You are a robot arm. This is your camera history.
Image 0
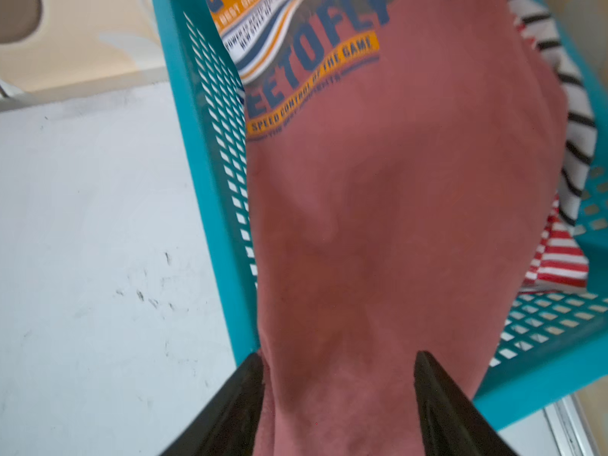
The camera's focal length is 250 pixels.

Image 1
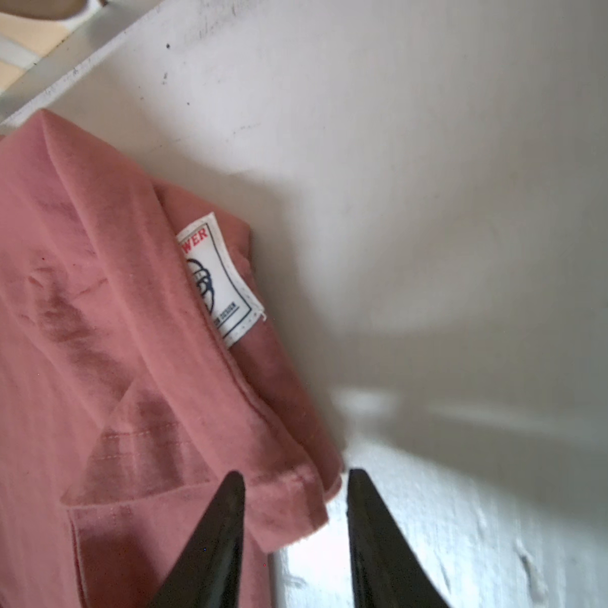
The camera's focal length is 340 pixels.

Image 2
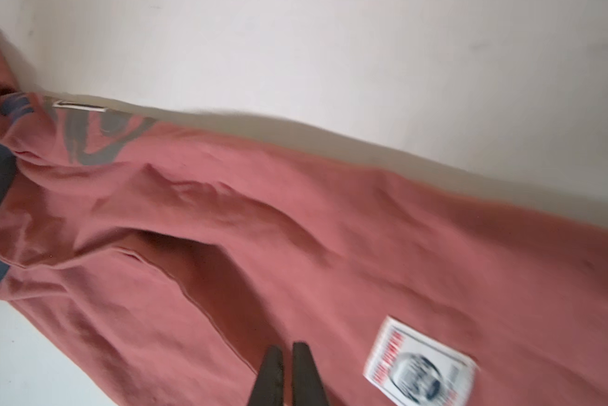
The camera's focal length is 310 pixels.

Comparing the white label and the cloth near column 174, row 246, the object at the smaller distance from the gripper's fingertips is the white label.
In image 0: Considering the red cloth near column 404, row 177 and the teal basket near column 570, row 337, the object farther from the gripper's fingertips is the teal basket.
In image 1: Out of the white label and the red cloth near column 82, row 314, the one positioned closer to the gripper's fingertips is the white label.
